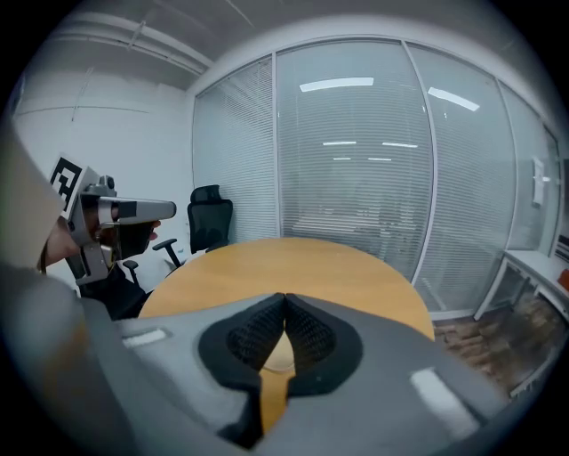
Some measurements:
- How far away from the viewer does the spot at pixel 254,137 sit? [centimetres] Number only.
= 98.0
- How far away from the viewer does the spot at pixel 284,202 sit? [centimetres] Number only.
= 102.1
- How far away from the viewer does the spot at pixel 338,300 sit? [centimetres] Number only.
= 37.0
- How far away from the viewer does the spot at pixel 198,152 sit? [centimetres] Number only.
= 124.2
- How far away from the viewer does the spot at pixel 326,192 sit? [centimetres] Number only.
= 88.8
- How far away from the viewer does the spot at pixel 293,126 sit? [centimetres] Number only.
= 84.6
